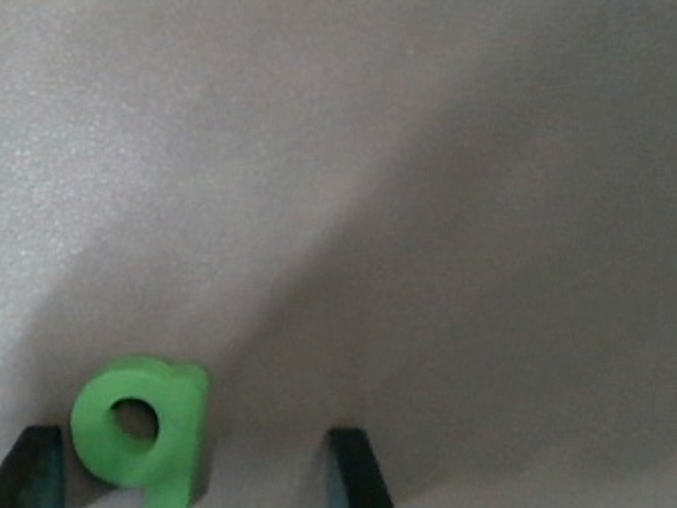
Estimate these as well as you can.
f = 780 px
Estimate depth: point (470, 474). Reply in plain English. The camera is separated from point (470, 474) by 160 millimetres.
Give me the depth of point (667, 19). Reply in plain English. The camera is separated from point (667, 19) by 141 millimetres.
Point (470, 474) to point (508, 279), how far? Reply in plain English. The 3D distance between point (470, 474) and point (508, 279) comes to 40 millimetres.
Between point (289, 361) and point (194, 224), what's the distance? Reply in plain English. The estimated distance from point (194, 224) to point (289, 361) is 32 millimetres.
Is point (194, 224) more than 260 millimetres from where the picture was taken? Write 1 for yes and 0 for no. 0
For the log: distance between point (107, 198) and point (667, 19)? Reply in plain English. The straight-line distance between point (107, 198) and point (667, 19) is 106 millimetres.
Along the viewing direction, how far away is point (289, 361)? Reply in plain English. Relative to the camera, point (289, 361) sits at a depth of 153 millimetres.
How far off is point (107, 198) from whoever took this picture? Reply in plain English. From the viewpoint of this photo, point (107, 198) is 144 millimetres away.
